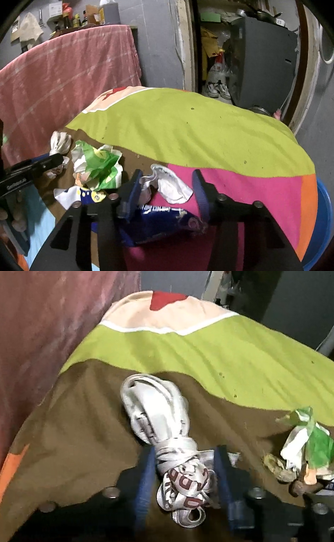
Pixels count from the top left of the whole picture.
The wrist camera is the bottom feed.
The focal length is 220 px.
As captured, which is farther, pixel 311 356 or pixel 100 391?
pixel 311 356

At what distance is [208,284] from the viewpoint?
576 mm

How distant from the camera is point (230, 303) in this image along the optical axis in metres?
1.410

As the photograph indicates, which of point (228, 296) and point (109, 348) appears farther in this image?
point (228, 296)

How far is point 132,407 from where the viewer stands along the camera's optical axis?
0.123 meters

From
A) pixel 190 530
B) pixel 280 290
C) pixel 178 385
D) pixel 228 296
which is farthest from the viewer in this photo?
pixel 228 296

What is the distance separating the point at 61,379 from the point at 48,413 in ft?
0.120

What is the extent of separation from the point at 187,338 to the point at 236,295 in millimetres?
1377

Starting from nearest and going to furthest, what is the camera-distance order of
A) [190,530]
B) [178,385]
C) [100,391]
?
[190,530] < [100,391] < [178,385]

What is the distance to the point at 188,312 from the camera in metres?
0.253

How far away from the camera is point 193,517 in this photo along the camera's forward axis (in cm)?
10.0

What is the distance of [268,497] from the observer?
0.073 meters

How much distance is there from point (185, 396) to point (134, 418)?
0.174ft

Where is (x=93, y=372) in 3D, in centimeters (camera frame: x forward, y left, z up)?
(15.0, 5.4, 2.4)

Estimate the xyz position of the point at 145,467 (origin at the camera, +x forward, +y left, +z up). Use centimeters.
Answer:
(9.7, 1.0, -2.8)

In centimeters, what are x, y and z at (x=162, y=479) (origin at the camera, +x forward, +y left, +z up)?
(10.9, 0.3, -3.8)

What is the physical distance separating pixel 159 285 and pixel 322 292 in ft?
2.944

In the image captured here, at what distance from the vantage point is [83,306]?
0.233 m

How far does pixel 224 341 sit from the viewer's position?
22.8cm

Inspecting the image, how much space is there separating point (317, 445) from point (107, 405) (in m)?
0.152

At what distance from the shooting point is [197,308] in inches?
10.35

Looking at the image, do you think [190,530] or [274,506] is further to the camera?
[190,530]

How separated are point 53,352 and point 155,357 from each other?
0.384 feet
